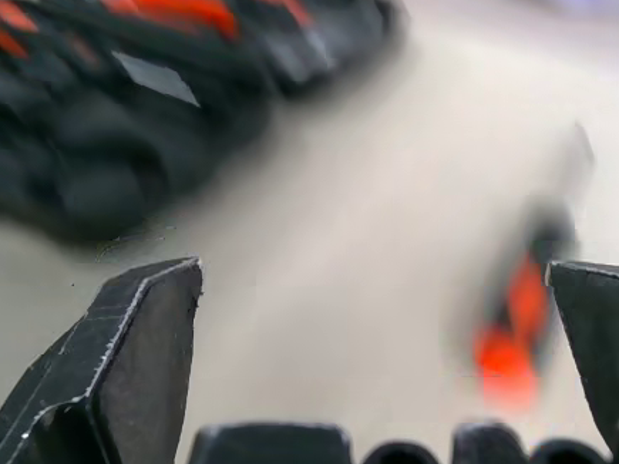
point (420, 386) or point (178, 231) nearer camera - point (420, 386)
point (180, 22) z-depth - 35.9 cm
point (281, 133) distance from viewpoint - 30.4 cm
camera depth of point (148, 90) - 30.4 cm
point (88, 329) depth value - 7.0 cm
camera depth of point (329, 118) - 31.6 cm
